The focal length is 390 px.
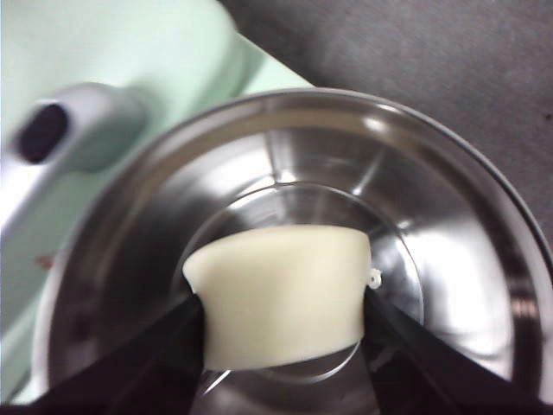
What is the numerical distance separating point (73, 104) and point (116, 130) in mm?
21

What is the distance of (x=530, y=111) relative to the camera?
25.5 centimetres

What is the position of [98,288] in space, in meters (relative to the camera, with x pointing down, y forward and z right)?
(0.026, 0.124, -0.058)

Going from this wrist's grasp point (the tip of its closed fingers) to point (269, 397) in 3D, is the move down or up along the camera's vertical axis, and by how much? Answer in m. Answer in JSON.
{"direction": "down", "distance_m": 0.056}

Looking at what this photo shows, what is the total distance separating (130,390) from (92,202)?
6.1cm

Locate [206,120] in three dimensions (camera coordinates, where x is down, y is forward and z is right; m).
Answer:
(-0.026, 0.119, -0.024)

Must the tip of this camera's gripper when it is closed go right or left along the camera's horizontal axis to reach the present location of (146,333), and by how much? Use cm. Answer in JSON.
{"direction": "left", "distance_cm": 3.3}

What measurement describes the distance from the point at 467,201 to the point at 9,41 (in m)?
0.206

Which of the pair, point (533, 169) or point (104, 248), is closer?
point (104, 248)

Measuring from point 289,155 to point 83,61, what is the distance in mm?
103

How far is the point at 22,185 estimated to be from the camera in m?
0.135

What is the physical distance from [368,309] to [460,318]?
60 mm

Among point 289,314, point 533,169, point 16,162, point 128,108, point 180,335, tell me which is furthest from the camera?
point 533,169

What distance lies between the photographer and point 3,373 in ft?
0.583

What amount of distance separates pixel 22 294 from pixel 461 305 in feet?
0.595

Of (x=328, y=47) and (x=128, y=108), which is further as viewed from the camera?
(x=328, y=47)

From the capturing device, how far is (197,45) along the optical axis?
0.569 ft

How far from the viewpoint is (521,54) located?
25.7cm

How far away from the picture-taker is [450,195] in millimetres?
141

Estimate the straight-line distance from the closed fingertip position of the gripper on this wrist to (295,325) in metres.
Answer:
0.012

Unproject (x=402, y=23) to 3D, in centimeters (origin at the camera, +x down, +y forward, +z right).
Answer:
(-12.2, 26.2, 7.9)

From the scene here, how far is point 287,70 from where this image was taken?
202 millimetres

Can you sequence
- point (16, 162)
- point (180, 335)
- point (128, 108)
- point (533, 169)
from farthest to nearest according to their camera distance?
point (533, 169), point (128, 108), point (16, 162), point (180, 335)

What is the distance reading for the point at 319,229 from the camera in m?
0.115

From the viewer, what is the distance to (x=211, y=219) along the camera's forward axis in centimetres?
15.6

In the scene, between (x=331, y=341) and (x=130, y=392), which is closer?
(x=130, y=392)

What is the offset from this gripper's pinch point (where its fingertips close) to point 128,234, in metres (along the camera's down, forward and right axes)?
(-0.020, 0.003, -0.051)
